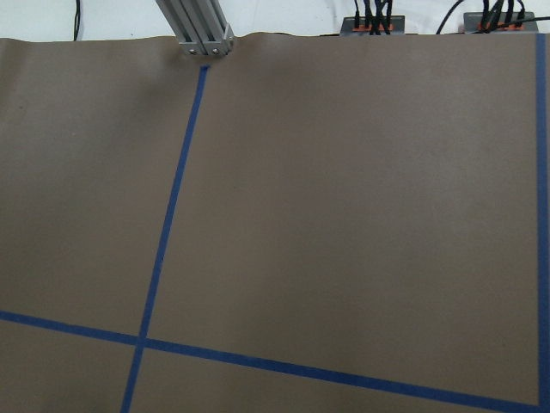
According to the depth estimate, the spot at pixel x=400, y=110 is 18 inches from the camera.
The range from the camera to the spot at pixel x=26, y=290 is 19 inches.
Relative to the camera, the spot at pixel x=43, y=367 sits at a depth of 18 inches.
